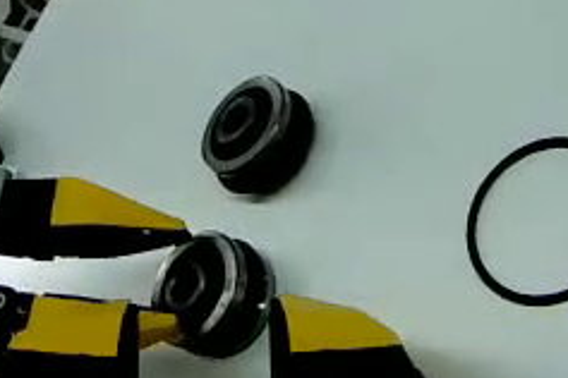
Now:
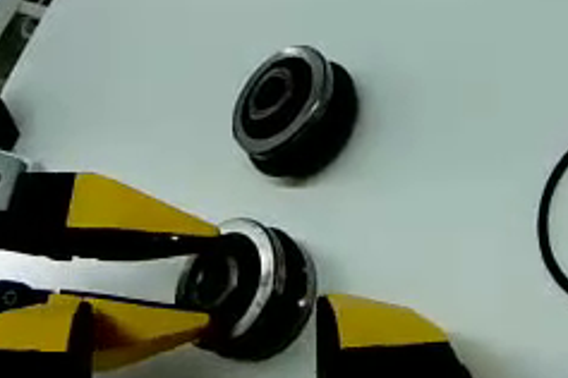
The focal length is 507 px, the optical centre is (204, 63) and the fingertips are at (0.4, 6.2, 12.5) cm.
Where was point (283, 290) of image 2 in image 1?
[244, 293]
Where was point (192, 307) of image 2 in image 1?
[165, 309]
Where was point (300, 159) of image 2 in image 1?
[262, 177]
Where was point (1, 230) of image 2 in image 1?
out of view
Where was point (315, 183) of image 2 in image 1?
[275, 199]
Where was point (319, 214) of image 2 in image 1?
[279, 226]
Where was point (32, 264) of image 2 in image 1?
[16, 267]
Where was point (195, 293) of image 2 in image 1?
[168, 296]
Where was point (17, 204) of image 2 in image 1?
[4, 209]
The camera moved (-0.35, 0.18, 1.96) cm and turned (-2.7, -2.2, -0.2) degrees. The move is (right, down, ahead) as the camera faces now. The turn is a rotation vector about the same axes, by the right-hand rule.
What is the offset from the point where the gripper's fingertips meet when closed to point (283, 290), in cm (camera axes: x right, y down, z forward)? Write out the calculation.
Same point in image 1: (244, 293)
Lens distortion: significant, but it mostly cancels in the depth
Without the rotation = (244, 293) rotated by (2.7, 2.2, 0.2) degrees = (262, 266)
Disparity in y = 266 − 290 = -24 px
Pixels from centre = 266 − 63 = 203 px
Depth = (focal length × move down − pixels from centre × move ahead) ÷ disparity = (507 × 0.18 − 203 × 1.96) ÷ (-24) = (91.26 − 397.88) ÷ (-24) = -306.62 ÷ (-24) = 12.8 cm
Right of the camera ≈ 2.2 cm
Down from the camera ≈ 6.2 cm
From the fingertips = (right, down, depth) − fingertips = (2.2, 6.2, 12.8) − (0.4, 6.2, 12.5) = (1.8, 0.0, 0.3) cm
Would closing now pinch that exact spot? yes
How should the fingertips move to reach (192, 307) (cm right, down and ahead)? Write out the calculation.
Same point in image 1: (165, 309)
Lens distortion: significant, but it mostly cancels in the depth
Without the rotation = (165, 309) rotated by (2.7, 2.2, 0.2) degrees = (184, 280)
Disparity in y = 280 − 307 = -27 px
Pixels from centre = 280 − 63 = 217 px
Depth = (focal length × move down − pixels from centre × move ahead) ÷ disparity = (507 × 0.18 − 217 × 1.96) ÷ (-27) = (91.26 − 425.32) ÷ (-27) = -334.06 ÷ (-27) = 12.4 cm
Right of the camera ≈ -0.3 cm
Down from the camera ≈ 6.5 cm
From the fingertips = (right, down, depth) − fingertips = (-0.3, 6.5, 12.4) − (0.4, 6.2, 12.5) = (-0.7, 0.3, -0.1) cm
Would closing now pinch that exact spot? yes
